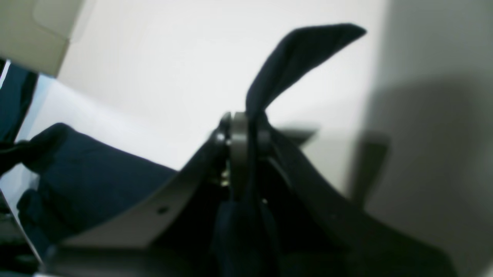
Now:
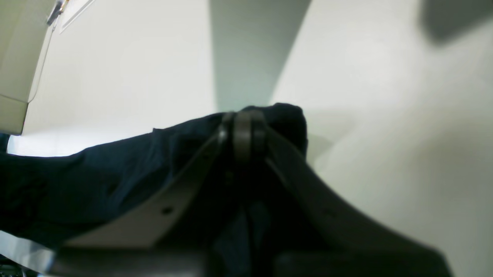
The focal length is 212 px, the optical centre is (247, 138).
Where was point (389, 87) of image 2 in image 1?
out of view
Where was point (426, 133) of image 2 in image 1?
out of view
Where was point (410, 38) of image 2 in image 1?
out of view
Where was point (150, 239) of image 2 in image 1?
on the gripper
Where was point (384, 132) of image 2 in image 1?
out of view
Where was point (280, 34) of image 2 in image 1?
out of view
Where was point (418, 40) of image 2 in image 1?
out of view
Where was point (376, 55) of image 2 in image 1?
out of view
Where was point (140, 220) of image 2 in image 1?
on the gripper
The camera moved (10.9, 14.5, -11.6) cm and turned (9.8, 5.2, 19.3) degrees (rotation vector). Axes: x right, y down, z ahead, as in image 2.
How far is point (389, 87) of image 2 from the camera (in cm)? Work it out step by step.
Same point in image 1: out of view, so can't triangulate
Depth by eye ≈ 17.4 cm
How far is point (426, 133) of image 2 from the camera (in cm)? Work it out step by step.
Same point in image 1: out of view, so can't triangulate
Depth by eye ≈ 15.6 cm
